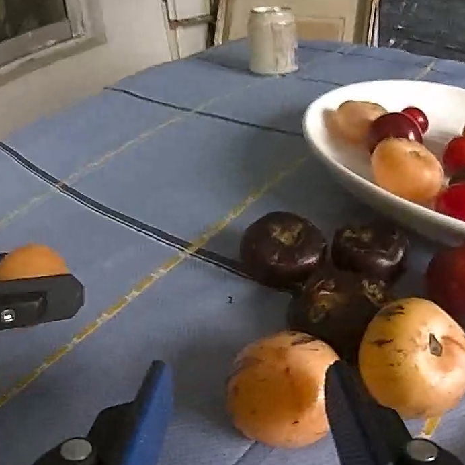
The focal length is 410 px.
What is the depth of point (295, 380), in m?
0.134
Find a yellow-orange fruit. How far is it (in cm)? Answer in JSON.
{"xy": [283, 389], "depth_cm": 13.3}
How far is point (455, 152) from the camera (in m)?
0.256
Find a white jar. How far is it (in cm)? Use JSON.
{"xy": [271, 41], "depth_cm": 47.2}
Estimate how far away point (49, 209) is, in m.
0.296
